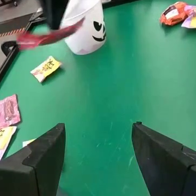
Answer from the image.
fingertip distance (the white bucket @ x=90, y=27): 0.366 metres
